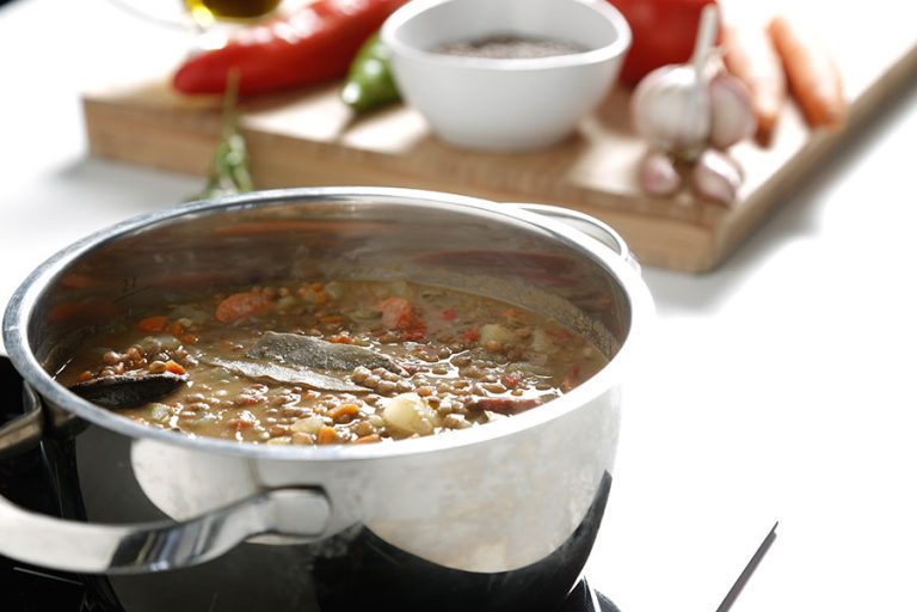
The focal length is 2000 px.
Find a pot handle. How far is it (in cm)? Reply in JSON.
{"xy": [585, 227], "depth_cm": 79.0}
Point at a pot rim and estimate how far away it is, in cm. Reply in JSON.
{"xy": [319, 454], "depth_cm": 61.9}
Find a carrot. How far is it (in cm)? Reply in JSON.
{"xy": [757, 74], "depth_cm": 117.1}
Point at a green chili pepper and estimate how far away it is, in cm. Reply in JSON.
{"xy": [229, 152], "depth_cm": 109.5}
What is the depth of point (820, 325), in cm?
98.6
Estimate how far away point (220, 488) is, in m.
0.631
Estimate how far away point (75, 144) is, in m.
1.206
